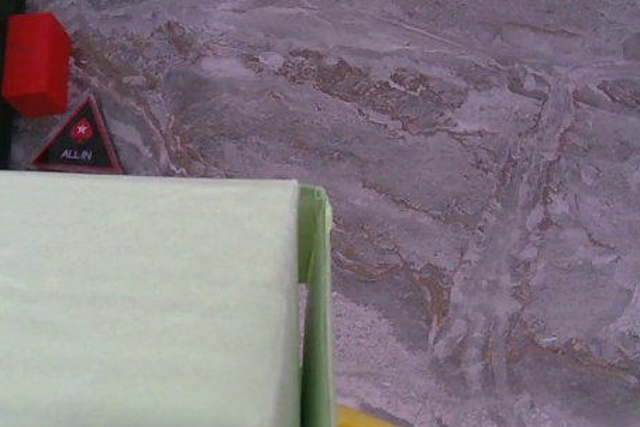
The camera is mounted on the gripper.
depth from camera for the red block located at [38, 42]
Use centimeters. I'd say 35.2 cm.
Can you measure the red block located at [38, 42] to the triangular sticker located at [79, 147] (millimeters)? 72 mm or so.
